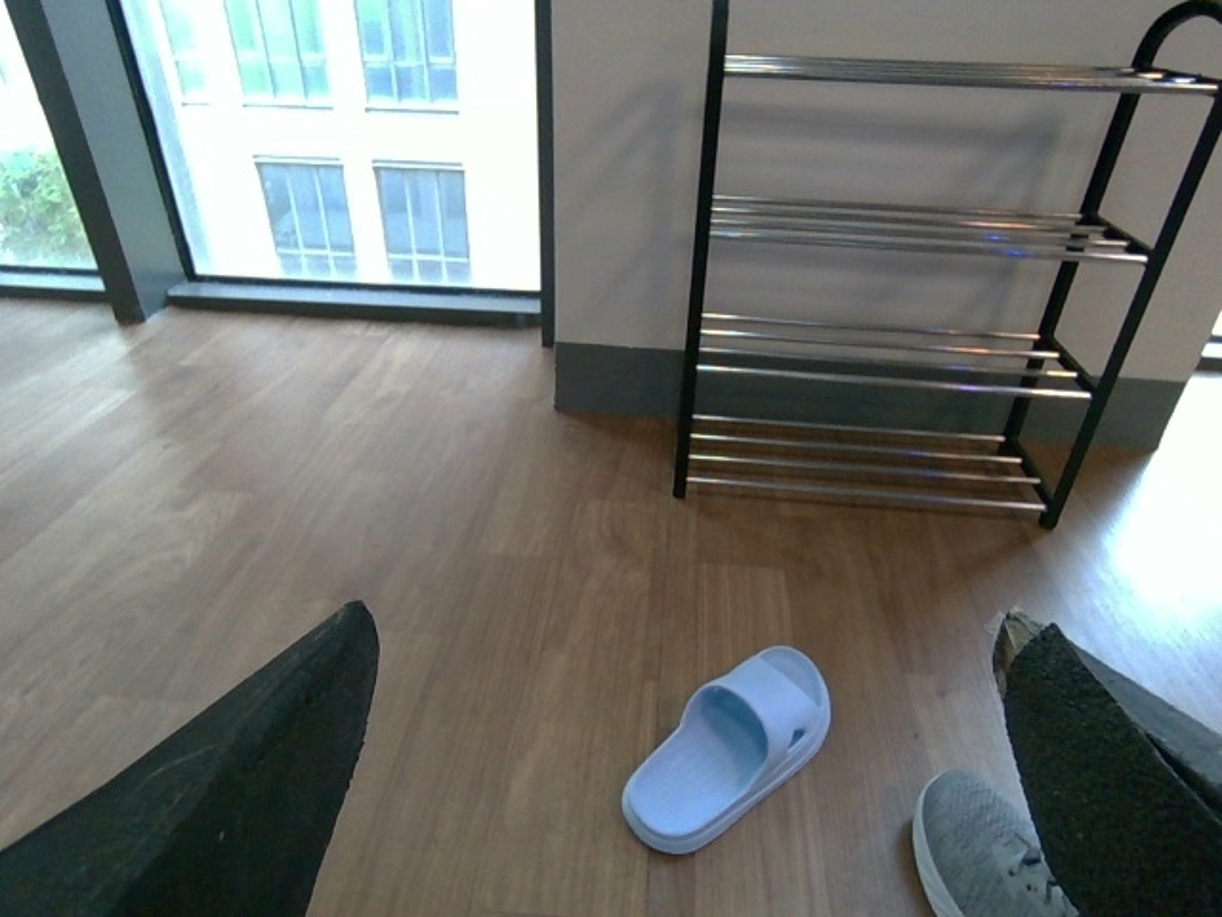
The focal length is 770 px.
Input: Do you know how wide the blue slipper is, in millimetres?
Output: approximately 97 mm
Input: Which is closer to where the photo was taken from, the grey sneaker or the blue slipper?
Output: the grey sneaker
